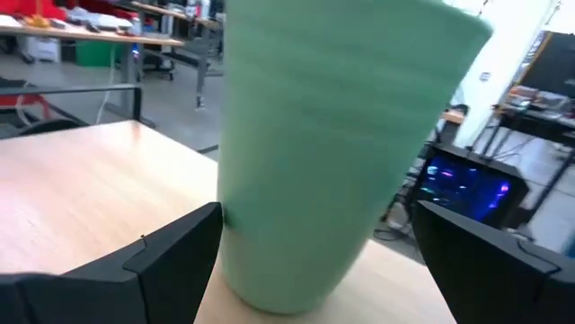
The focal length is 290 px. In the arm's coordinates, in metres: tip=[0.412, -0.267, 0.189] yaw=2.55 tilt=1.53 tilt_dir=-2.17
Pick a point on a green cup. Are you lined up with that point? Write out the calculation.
Green cup: pixel (324, 154)
Spot straight below the gripper: (290, 302)
Offset right in the picture ≈ -0.007 m, after correcting for the viewing angle (in raw pixels, the point is right of the landing spot)
Offset up in the picture ≈ -0.019 m, after correcting for the viewing angle (in raw pixels, the point is above the landing spot)
Picture right, in the arm's axes = (cos(yaw), sin(yaw)) = (cos(2.55), sin(2.55)) = (-0.830, 0.558)
Picture up, in the arm's axes = (-sin(yaw), cos(yaw)) = (-0.558, -0.830)
Move = offset right * picture right + offset up * picture up = -0.007 * (-0.830, 0.558) + (-0.019) * (-0.558, -0.830) = (0.016, 0.012) m
New position = tip + move = (0.412, -0.267) + (0.016, 0.012) = (0.428, -0.255) m
Distance to move = sqrt(0.016^2 + 0.012^2) = 0.02000 m
Lined up (within 0.02 m)? 0.02000 >= 0.02, so no
